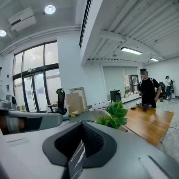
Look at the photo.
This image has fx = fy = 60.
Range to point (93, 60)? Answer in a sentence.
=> That's 3.4 meters.
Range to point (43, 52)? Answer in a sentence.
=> That's 2.8 meters.
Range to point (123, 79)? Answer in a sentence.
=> That's 4.1 meters.
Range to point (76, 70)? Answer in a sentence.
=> That's 3.1 meters.
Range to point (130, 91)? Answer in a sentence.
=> That's 4.3 meters.
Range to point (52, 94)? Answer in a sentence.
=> That's 3.1 meters.
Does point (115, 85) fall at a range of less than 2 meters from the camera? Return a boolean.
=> false
